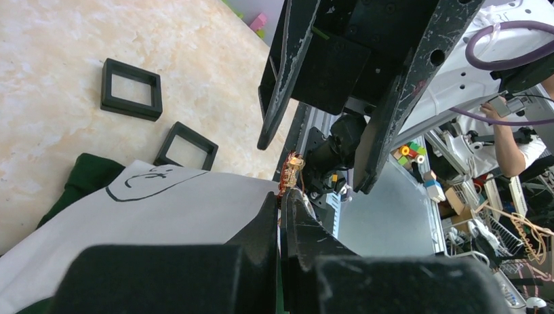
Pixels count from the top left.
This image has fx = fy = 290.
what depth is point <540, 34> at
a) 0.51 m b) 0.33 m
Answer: b) 0.33 m
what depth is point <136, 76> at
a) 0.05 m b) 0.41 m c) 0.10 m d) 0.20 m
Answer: b) 0.41 m
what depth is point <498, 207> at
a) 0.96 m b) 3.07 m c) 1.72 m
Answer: b) 3.07 m
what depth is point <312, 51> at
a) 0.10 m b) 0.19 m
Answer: b) 0.19 m
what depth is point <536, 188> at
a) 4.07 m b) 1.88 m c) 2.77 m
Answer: a) 4.07 m
